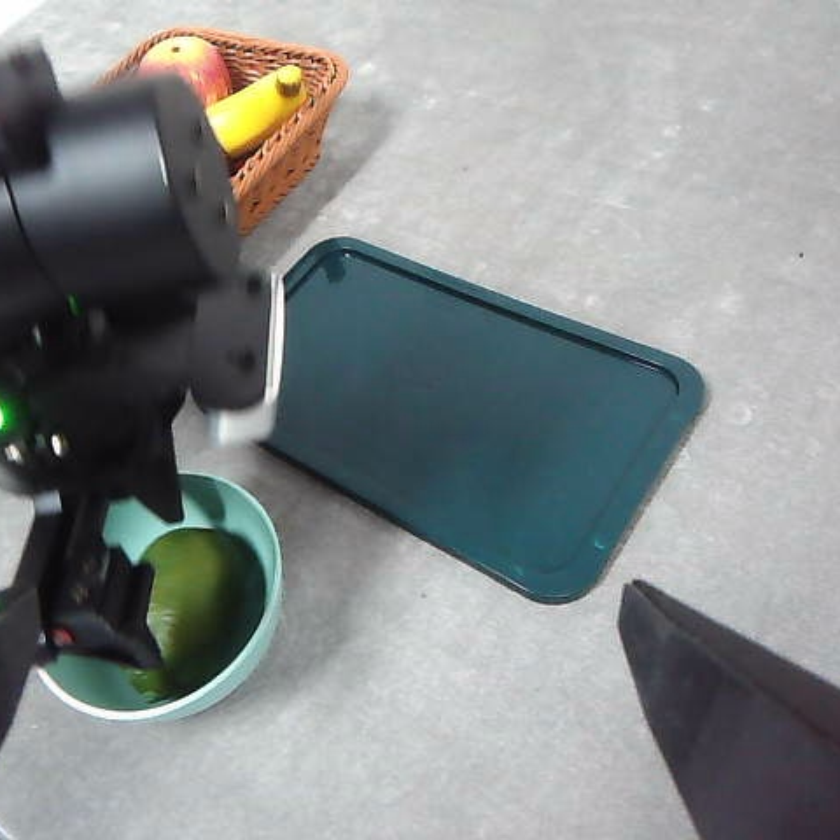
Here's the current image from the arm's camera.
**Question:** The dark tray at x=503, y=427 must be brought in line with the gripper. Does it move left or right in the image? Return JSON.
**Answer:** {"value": "left"}

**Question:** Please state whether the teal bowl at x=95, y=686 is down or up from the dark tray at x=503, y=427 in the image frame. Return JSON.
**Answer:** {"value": "down"}

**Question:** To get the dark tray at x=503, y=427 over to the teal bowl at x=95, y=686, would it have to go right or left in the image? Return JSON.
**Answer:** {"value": "left"}

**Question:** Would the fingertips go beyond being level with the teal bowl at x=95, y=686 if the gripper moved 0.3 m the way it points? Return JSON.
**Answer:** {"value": true}

